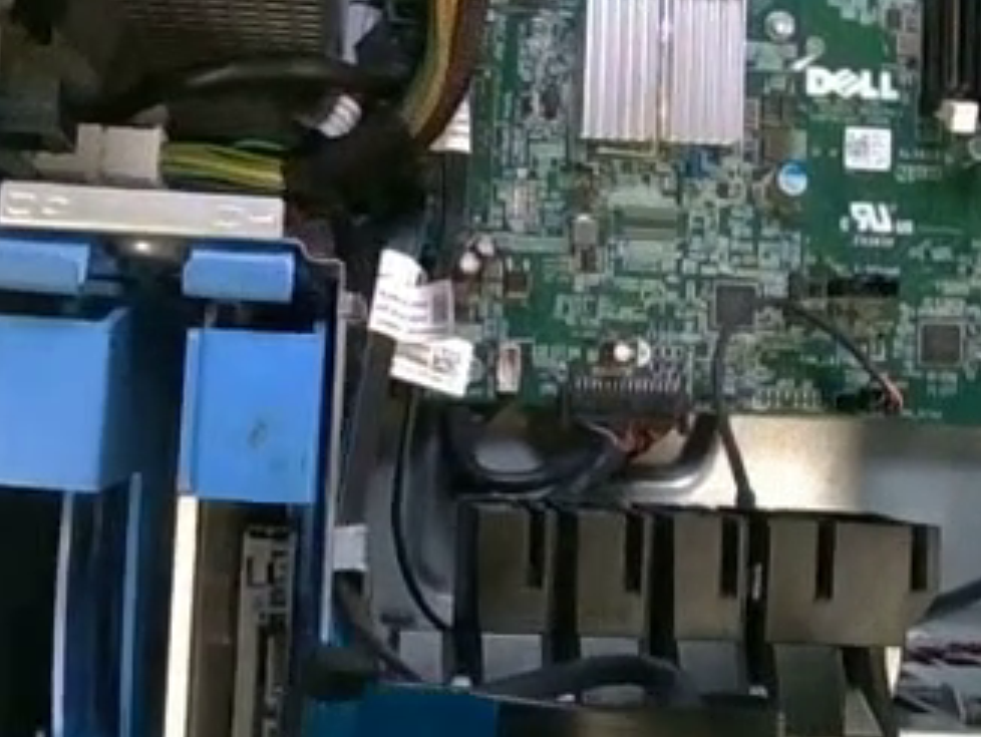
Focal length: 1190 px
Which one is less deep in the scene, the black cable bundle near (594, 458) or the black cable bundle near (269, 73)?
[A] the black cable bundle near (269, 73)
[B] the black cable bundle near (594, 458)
A
